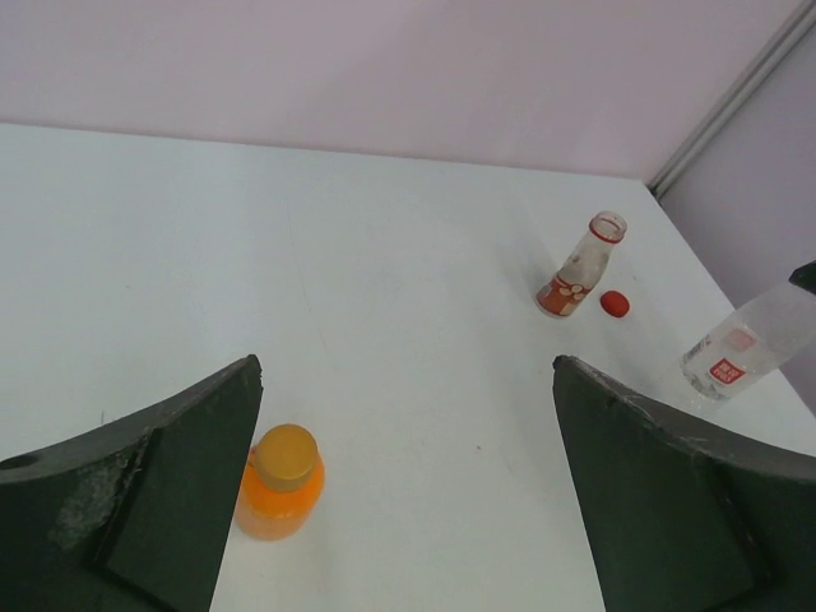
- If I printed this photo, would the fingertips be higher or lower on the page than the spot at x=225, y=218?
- Lower.
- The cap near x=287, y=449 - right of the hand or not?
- No.
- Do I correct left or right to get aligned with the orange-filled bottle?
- Left.
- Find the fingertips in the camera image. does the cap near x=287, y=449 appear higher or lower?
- Lower.
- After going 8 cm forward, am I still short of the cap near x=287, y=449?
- No.
